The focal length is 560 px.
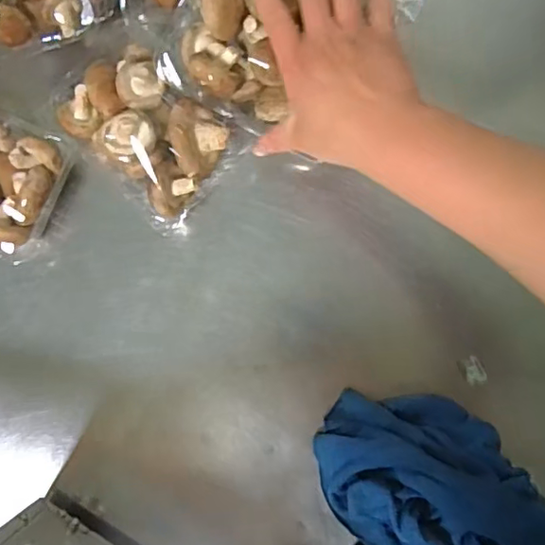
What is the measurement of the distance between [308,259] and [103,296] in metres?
0.20

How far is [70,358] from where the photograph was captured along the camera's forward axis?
518 mm

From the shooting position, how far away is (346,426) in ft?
1.63

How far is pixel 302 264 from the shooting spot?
1.747 feet

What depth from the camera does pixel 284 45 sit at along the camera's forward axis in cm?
41.3

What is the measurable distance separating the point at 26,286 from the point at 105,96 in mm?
194

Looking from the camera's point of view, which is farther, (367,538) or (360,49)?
(367,538)

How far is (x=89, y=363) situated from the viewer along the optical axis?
519 mm

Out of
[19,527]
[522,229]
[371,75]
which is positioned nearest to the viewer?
[522,229]

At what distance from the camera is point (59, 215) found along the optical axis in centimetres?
53.5

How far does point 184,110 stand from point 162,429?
0.29 meters

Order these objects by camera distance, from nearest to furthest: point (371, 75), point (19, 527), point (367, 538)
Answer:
1. point (371, 75)
2. point (19, 527)
3. point (367, 538)

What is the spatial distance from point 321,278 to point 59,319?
0.25 metres

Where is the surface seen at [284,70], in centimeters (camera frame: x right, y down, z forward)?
(0.6, -14.3, 41.5)

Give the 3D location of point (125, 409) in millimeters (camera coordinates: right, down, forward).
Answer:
(-141, 131, 518)

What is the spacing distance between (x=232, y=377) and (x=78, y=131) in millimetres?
260

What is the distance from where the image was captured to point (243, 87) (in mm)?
476

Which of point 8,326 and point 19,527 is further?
point 8,326

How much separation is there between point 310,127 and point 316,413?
0.26m

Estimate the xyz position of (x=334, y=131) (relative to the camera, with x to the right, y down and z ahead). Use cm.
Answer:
(3.9, -9.3, 39.3)

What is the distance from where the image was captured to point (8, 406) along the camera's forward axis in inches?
20.18

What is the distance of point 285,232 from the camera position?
1.738 ft

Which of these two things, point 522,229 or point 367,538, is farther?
point 367,538
